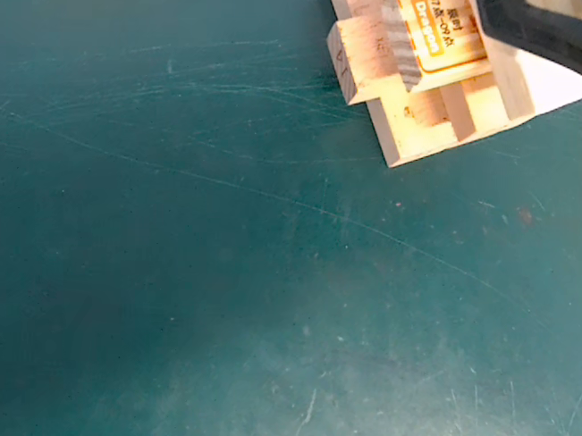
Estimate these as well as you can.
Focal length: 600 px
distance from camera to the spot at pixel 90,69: 0.207 m
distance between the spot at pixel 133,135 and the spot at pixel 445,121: 0.109 m
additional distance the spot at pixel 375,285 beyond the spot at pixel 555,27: 0.091 m
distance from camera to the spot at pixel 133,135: 0.207 m
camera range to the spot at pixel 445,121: 0.211 m
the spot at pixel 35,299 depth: 0.196 m
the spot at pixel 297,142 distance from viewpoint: 0.217 m
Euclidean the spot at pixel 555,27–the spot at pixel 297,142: 0.109 m
